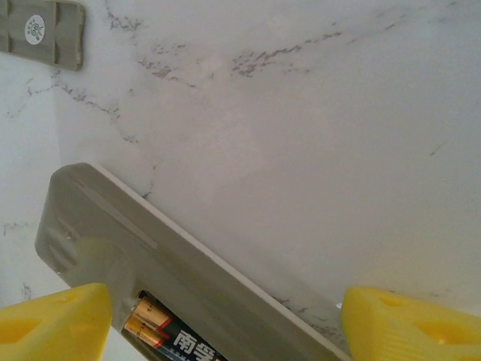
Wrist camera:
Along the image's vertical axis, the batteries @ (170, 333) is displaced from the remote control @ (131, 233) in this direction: down.
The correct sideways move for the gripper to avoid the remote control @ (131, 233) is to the right.
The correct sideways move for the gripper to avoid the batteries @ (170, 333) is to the right.
